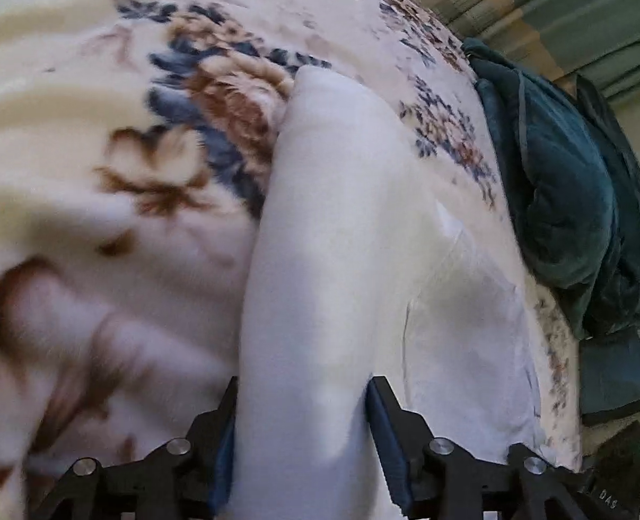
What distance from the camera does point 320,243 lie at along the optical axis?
10.2cm

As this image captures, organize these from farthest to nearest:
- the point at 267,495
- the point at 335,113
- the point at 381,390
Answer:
1. the point at 335,113
2. the point at 381,390
3. the point at 267,495

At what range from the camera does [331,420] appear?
0.284ft

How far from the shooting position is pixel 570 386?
0.476 metres

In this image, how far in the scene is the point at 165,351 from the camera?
0.117 m

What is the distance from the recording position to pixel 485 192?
15.64 inches

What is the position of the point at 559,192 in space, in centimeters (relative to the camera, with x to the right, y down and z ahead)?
(35.3, -11.1, 38.1)

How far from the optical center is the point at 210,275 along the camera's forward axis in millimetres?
141

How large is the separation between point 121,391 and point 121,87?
0.521ft

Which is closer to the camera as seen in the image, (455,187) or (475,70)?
(455,187)

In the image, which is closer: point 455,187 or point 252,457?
point 252,457

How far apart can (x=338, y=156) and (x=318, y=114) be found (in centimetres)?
2.3

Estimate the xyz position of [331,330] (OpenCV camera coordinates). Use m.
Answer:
(0.003, 0.021, 0.095)

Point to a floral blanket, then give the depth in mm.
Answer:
[37,205], 99 mm

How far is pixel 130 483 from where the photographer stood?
53mm

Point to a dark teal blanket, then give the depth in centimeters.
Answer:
(568, 178), 37.7 centimeters

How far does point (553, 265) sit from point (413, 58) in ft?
1.281

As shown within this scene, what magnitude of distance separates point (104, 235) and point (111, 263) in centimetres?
1.3

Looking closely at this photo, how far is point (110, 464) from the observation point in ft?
0.280
